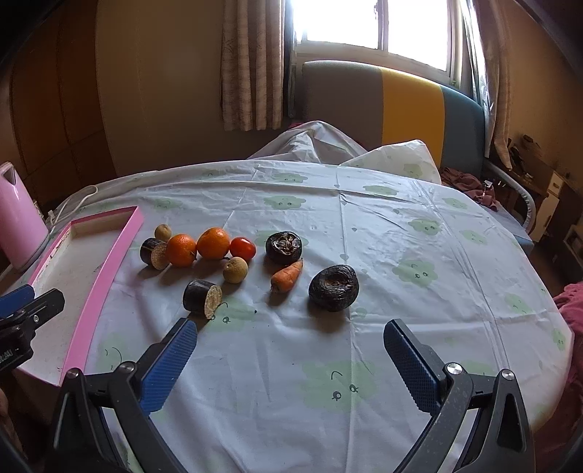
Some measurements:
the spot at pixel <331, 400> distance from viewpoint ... 14.1 cm
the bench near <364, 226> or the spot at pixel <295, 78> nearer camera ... the bench near <364, 226>
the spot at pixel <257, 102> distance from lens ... 87.6 cm
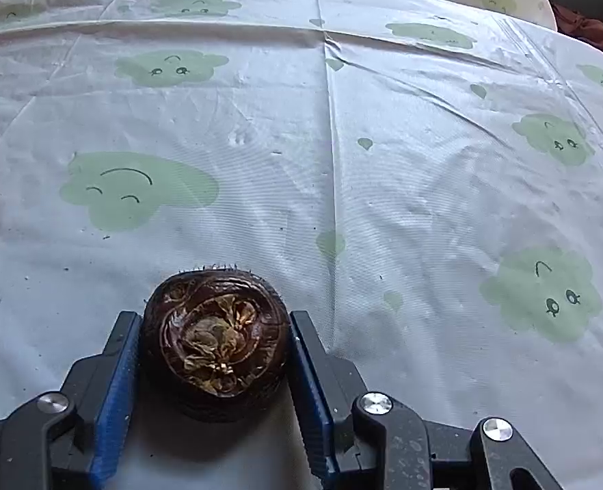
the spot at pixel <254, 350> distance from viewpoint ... 10.3 cm
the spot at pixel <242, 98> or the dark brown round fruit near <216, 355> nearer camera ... the dark brown round fruit near <216, 355>
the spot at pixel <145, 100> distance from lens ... 19.6 cm
